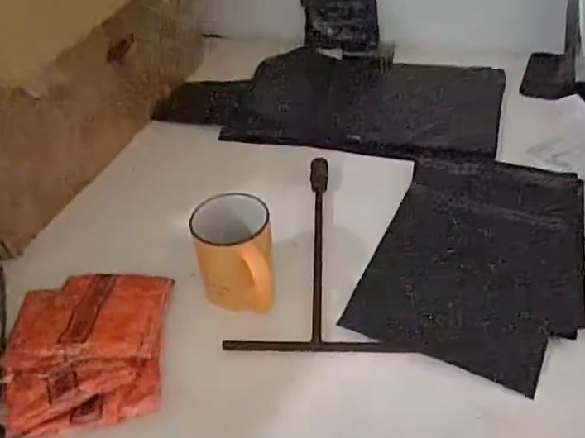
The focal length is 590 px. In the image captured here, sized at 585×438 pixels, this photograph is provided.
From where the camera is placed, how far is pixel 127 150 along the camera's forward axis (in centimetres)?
85.8

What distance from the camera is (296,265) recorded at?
2.129 ft

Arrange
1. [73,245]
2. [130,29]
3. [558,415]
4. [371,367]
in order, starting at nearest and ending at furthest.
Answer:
[558,415] < [371,367] < [73,245] < [130,29]

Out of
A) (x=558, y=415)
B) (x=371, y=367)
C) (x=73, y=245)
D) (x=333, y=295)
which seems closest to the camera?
(x=558, y=415)

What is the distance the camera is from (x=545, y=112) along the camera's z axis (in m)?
0.853

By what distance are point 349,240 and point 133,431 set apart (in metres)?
0.309

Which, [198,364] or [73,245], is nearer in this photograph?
[198,364]

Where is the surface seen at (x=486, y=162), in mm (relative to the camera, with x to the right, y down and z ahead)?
(254, -74, 771)

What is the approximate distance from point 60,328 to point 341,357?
26.7 centimetres

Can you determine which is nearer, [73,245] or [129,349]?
[129,349]

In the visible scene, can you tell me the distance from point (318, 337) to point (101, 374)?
20.5 cm

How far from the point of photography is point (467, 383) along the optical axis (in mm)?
527

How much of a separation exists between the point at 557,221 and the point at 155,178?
514mm

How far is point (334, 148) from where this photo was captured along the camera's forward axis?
814 millimetres

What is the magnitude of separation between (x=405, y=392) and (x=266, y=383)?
128 millimetres

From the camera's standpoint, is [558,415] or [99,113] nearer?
[558,415]

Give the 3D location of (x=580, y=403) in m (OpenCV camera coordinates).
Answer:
(0.247, 0.158, 0.506)

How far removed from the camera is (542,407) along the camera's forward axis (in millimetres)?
509

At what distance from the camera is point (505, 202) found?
2.269 feet

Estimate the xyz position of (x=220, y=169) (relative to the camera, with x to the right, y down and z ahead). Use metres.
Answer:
(-0.100, -0.068, 0.813)

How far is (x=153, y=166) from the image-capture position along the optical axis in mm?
832

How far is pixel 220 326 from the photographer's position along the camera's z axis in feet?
1.898

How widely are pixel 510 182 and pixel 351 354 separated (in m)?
0.320
